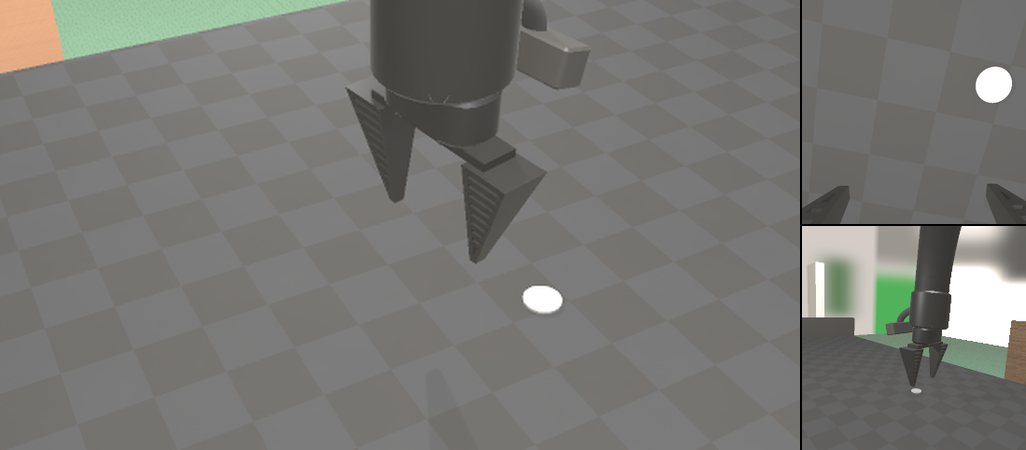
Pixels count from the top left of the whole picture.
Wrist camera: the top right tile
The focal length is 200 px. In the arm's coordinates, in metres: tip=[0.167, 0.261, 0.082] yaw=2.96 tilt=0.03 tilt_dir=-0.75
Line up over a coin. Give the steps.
Coin: pixel (993, 84)
Going straight down, the gripper lands at: (920, 148)
Offset right in the image ≈ 0.049 m
Offset up in the image ≈ 0.046 m
Image right, in the arm's axes = (cos(yaw), sin(yaw)) = (cos(2.96), sin(2.96)) = (-0.984, 0.181)
Image up, in the arm's axes = (-sin(yaw), cos(yaw)) = (-0.181, -0.984)
Move = offset right · image right + offset up · image up = 0.049 · (-0.984, 0.181) + 0.046 · (-0.181, -0.984) = (-0.057, -0.036) m
Target = tip + move = (0.167, 0.261) + (-0.057, -0.036) = (0.110, 0.225) m
Distance to move = √((-0.057)² + (-0.036)²) = 0.067 m
Lined up to begin with (within 0.02 m)? 0.067 ≥ 0.02, so no
